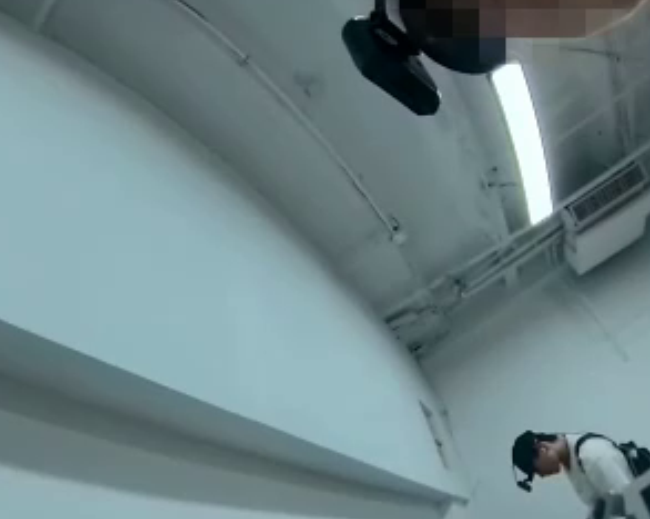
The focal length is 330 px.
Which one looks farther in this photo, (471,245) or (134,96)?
(471,245)

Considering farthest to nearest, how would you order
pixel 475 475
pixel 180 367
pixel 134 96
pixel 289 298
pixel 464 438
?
pixel 464 438 → pixel 475 475 → pixel 134 96 → pixel 289 298 → pixel 180 367

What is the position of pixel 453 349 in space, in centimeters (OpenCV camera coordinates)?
(138.0, 86.7, 359.0)

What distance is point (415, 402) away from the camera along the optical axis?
2381mm

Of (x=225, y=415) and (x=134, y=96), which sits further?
(x=134, y=96)

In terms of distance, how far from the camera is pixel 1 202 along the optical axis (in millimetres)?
422

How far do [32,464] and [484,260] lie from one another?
3.388 metres

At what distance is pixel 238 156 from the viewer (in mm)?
1936

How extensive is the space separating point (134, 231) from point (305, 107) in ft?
5.353

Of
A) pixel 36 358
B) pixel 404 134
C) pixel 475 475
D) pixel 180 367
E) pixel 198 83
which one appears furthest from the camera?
pixel 475 475

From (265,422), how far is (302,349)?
45.6 cm

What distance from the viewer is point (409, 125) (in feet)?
7.710

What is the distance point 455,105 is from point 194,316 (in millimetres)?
2334

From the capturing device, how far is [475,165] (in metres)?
2.670

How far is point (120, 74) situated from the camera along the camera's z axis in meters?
1.460

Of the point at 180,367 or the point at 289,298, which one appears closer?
the point at 180,367

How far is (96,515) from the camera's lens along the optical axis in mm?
342

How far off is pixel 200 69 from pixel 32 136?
1.176 meters

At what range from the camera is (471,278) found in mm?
3089

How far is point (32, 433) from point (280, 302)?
933 mm

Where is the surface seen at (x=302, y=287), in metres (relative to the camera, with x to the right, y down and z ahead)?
(-0.098, 0.124, 1.579)

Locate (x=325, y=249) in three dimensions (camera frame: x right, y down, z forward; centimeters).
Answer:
(0.1, -7.1, 252.1)

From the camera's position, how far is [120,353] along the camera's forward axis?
448 mm
